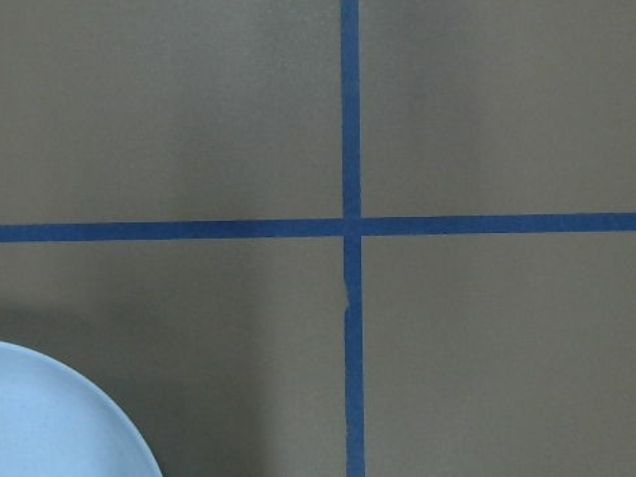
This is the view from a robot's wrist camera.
Estimate the distance from the camera to the spot at pixel (321, 453).
A. 0.35 meters
B. 0.22 meters
C. 0.55 meters
D. 0.87 meters
A
Estimate the distance from the camera to the spot at pixel (154, 64).
A. 0.24 meters
B. 0.36 meters
C. 0.11 meters
D. 0.17 meters
B
Estimate the distance from the camera to the spot at pixel (185, 100).
A. 0.21 meters
B. 0.36 meters
B
Estimate the distance from the camera to the spot at pixel (532, 400).
A. 0.68 meters
B. 0.35 meters
C. 0.18 meters
D. 0.09 meters
B
Estimate the distance from the camera to the spot at pixel (266, 321).
A. 0.35 meters
B. 0.10 meters
C. 0.19 meters
D. 0.05 meters
A
Estimate the distance from the camera to the spot at pixel (379, 27).
A. 0.79 meters
B. 0.36 meters
B
The spot at pixel (154, 64) from the spot at pixel (307, 325), distance?
A. 0.60 meters
B. 0.17 meters
C. 0.40 meters
D. 0.26 meters
B
